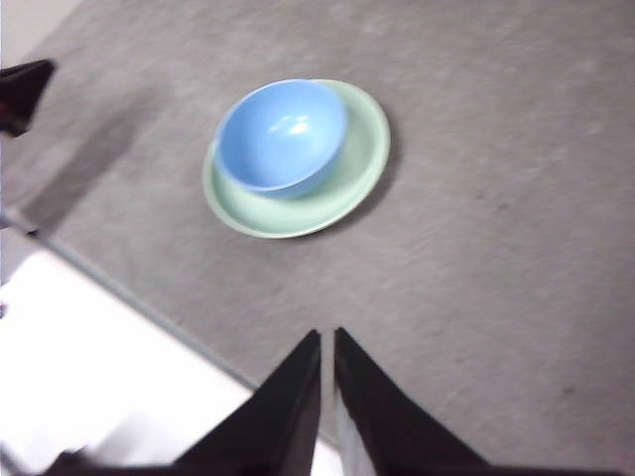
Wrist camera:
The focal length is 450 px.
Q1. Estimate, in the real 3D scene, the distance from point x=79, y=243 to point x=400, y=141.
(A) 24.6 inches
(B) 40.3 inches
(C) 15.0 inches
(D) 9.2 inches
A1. C

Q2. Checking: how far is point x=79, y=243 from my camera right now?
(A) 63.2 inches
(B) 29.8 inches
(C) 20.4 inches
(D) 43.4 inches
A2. C

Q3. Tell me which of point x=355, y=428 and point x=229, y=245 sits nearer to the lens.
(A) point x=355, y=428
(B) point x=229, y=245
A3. A

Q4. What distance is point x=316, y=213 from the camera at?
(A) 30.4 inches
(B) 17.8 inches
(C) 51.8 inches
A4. B

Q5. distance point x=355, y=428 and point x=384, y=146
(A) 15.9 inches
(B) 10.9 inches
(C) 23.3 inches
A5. A

